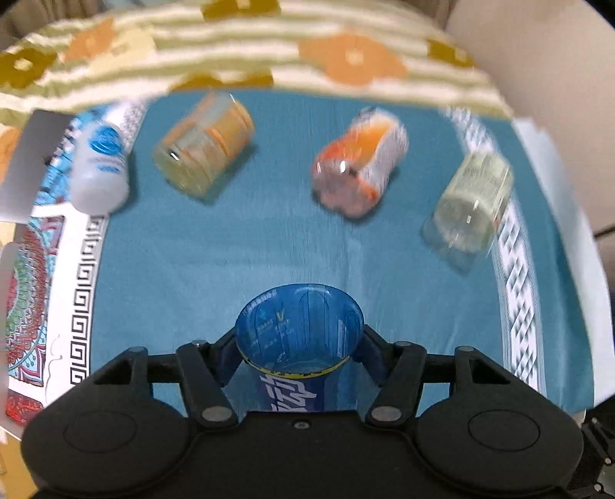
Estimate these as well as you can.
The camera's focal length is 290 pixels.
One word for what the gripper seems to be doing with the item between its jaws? Grasping
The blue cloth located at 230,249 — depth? About 23.6 centimeters.
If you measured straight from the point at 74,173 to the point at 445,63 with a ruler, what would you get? About 88.6 centimeters.
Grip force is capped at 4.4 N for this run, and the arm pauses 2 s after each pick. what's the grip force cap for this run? 4.4 N
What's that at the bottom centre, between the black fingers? It's a clear blue cup with white lettering on its side.
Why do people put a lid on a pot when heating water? The lid keeps heat in, so the water boils sooner.
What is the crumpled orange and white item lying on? the blue cloth
